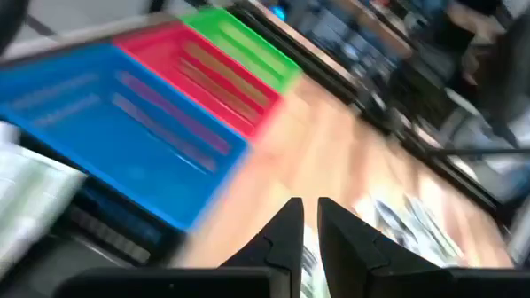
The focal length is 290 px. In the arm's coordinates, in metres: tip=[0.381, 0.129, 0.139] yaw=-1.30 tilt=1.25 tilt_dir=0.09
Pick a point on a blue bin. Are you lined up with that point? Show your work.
Blue bin: pixel (85, 100)
Spot straight below the gripper: below the picture
Gap right in the picture ~ -0.147 m
Gap up in the picture ~ 0.154 m
Picture right, in the arm's axes = (cos(yaw), sin(yaw)) = (cos(-1.30), sin(-1.30)) = (0.267, -0.964)
Picture up, in the arm's axes = (-sin(yaw), cos(yaw)) = (0.964, 0.267)
Move = gap right * picture right + gap up * picture up = -0.147 * (0.267, -0.964) + 0.154 * (0.964, 0.267) = (0.109, 0.183) m
Goal = tip + move = (0.381, 0.129) + (0.109, 0.183) = (0.490, 0.312) m
Length of the move = sqrt(0.109**2 + 0.183**2) = 0.213 m
Lined up (within 0.02 m)? 0.213 >= 0.02, so no
